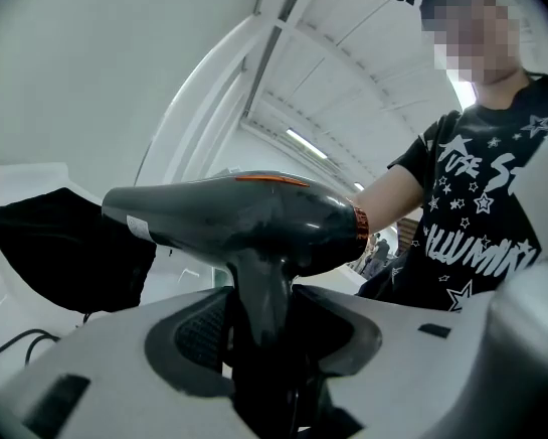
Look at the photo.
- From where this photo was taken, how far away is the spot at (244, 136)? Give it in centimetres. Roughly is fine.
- 396 centimetres
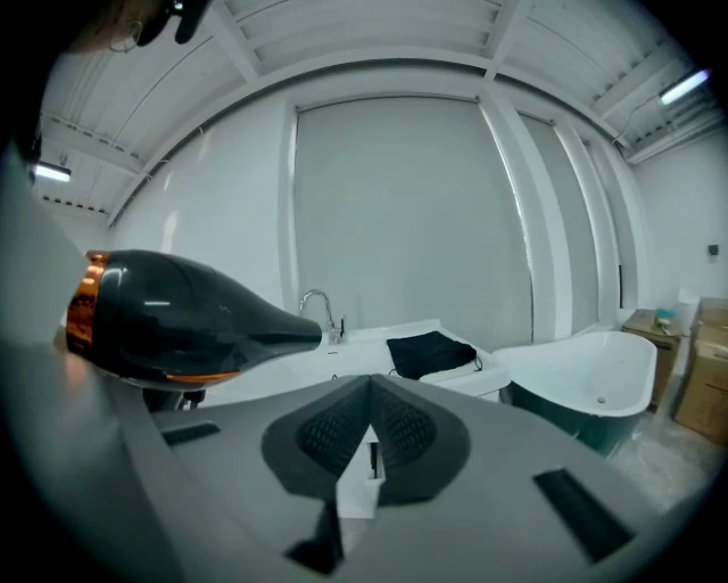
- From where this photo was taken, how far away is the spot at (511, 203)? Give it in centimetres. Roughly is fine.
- 94 centimetres
